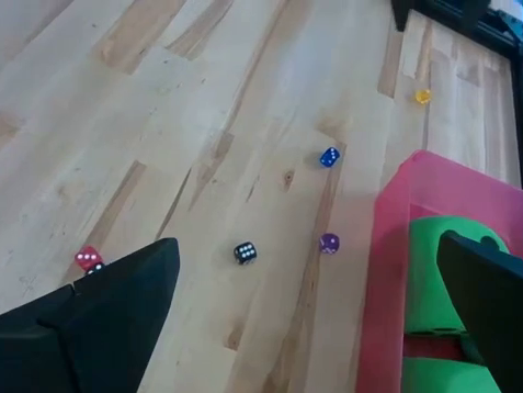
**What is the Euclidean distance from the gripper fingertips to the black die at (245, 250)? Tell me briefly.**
Estimated at 17 centimetres.

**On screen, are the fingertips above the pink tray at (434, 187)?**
No.

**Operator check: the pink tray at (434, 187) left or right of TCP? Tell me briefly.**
Going by the photo, right.

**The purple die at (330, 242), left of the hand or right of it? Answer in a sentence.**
That's right.

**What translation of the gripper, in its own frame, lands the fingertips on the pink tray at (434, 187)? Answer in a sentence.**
In the end effector's frame, the offset from the fingertips to the pink tray at (434, 187) is 13 centimetres right, 5 centimetres down and 23 centimetres forward.

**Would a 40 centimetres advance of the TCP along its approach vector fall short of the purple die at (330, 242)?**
No.

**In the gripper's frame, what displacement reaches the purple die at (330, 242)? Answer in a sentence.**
It's 3 centimetres right, 9 centimetres down and 18 centimetres forward in the gripper's frame.

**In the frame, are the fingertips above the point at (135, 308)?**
Yes.

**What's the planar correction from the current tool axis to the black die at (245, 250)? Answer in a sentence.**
The alignment correction needed for the black die at (245, 250) in the tool frame is 4 centimetres left and 8 centimetres down.

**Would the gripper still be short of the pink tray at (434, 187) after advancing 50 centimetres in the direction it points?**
No.

